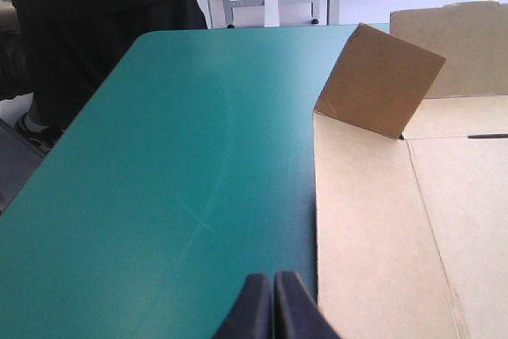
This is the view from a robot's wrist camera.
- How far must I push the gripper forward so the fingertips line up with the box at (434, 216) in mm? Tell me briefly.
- 185 mm or so.
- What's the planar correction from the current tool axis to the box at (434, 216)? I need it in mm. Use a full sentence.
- Move the gripper 120 mm to the right and 57 mm down.
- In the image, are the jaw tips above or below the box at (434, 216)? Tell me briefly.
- In the image, the jaw tips are below the box at (434, 216).
